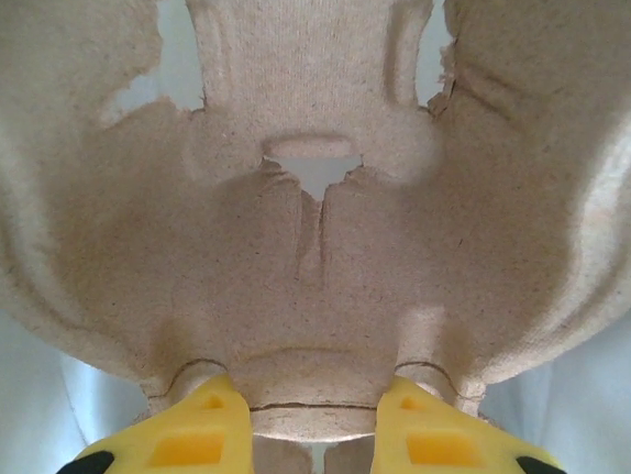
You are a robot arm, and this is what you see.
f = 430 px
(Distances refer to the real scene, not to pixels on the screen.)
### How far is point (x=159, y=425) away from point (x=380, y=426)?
3.7 cm

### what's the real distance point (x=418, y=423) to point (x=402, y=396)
1.1 cm

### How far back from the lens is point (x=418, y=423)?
7.2 cm

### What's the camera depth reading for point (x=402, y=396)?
8.3 cm

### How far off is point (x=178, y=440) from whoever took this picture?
6.9 cm

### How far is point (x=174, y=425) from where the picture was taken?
7.0 cm

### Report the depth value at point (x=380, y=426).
7.1 cm

